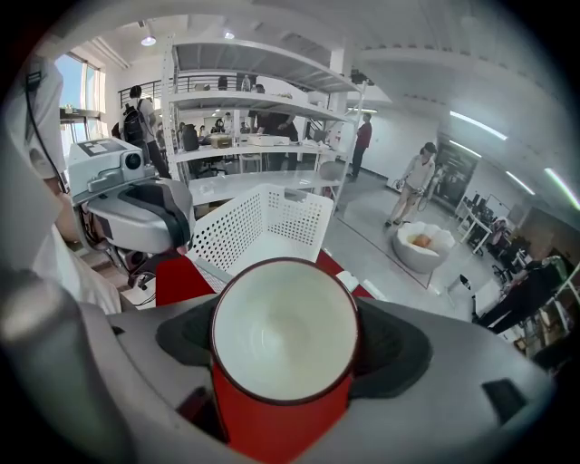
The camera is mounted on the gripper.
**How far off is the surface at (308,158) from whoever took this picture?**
4.51 meters

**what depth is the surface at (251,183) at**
1.41 meters

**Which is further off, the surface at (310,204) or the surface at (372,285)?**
the surface at (372,285)

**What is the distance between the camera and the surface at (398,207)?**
2.15 meters

